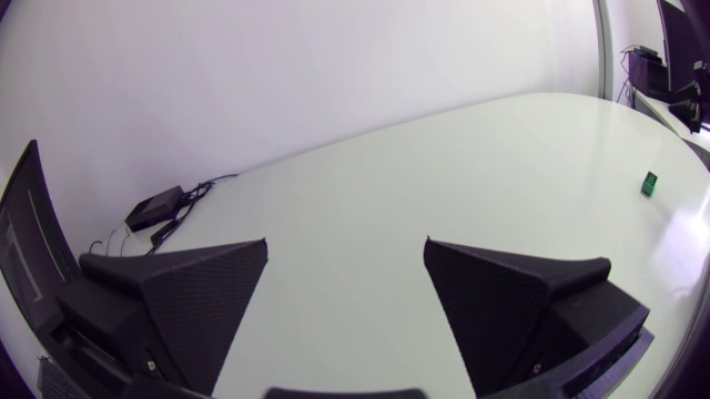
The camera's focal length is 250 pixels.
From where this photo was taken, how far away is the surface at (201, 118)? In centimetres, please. Approximately 65.5 centimetres
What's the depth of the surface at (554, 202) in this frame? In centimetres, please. Approximately 30.7 centimetres
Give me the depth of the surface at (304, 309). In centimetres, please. Approximately 29.8 centimetres
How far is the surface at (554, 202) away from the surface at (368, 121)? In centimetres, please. Approximately 55.2 centimetres
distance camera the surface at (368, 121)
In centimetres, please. Approximately 73.8 centimetres
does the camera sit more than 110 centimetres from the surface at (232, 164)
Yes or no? No
